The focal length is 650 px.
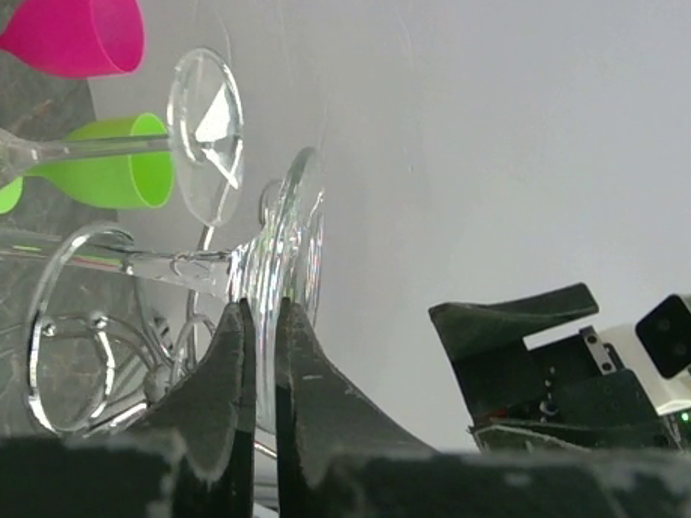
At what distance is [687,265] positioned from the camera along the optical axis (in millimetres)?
793

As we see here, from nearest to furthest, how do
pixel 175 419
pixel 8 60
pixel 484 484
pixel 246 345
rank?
1. pixel 484 484
2. pixel 175 419
3. pixel 246 345
4. pixel 8 60

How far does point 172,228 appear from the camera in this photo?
33.05 inches

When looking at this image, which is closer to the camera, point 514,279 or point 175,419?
point 175,419

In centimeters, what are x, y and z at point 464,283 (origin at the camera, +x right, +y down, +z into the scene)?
(14.6, 3.0, 84.1)

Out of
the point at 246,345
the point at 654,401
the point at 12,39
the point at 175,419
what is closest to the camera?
the point at 175,419

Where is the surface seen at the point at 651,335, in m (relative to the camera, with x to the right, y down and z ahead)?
(0.190, 0.047, 0.433)

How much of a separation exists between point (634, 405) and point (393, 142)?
45.0cm

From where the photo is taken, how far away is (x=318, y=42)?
0.744m

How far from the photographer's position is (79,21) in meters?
0.467

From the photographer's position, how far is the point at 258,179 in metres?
0.820

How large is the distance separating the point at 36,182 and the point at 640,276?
69.0cm

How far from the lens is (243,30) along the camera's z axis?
747 mm

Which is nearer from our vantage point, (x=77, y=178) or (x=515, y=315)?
(x=515, y=315)

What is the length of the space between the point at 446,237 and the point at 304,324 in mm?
708

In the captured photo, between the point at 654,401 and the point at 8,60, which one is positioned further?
the point at 8,60

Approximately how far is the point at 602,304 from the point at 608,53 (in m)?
0.298

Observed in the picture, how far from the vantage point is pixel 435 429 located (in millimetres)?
936

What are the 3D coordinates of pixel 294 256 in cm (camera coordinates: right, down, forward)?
(-1.1, -0.1, 13.9)

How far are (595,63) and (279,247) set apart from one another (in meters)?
0.675

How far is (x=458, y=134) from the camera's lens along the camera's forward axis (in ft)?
2.514

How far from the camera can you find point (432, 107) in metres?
0.757

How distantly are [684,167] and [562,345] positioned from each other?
40.7 centimetres
